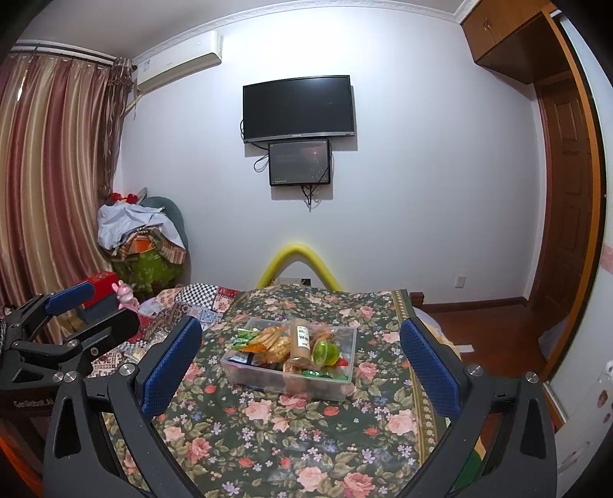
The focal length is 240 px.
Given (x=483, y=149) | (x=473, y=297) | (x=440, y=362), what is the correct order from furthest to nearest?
(x=473, y=297)
(x=483, y=149)
(x=440, y=362)

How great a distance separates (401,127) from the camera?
4.268ft

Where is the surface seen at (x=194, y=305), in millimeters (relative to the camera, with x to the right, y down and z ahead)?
(-517, 251, 1066)

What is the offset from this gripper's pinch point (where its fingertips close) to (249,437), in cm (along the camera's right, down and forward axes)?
(-8.6, 27.6, 17.9)

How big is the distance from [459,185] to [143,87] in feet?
9.000

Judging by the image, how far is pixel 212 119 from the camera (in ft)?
4.847

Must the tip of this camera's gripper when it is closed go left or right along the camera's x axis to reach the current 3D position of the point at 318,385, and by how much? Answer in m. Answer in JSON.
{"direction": "right", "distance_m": 0.034}

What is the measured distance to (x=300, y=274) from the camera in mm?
1717

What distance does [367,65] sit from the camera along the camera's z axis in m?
1.190

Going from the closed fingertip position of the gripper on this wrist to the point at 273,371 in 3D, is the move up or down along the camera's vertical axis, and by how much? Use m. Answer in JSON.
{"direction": "down", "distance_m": 0.178}

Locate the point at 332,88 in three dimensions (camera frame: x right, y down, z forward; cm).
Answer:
(21.2, -105.5, 123.4)

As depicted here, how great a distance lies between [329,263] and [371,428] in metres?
1.373

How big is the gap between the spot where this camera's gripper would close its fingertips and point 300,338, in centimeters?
33.7

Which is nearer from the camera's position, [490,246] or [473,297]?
[490,246]

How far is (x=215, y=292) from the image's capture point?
1114 millimetres

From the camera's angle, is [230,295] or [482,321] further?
[482,321]

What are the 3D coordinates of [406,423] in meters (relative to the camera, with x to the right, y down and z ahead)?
(0.186, 0.294, 0.301)

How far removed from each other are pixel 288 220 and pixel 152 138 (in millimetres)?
1429

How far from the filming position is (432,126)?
4.108ft

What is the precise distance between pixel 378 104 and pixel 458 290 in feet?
4.929

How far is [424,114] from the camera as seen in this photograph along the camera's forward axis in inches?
48.70

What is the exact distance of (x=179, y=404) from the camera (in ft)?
1.241

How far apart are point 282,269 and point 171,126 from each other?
1494mm

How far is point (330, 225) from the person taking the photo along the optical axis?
5.189ft

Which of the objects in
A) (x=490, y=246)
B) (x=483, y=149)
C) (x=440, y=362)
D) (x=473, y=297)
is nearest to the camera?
(x=440, y=362)

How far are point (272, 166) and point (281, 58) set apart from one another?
0.851m

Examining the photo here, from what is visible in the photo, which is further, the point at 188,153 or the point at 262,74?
the point at 188,153
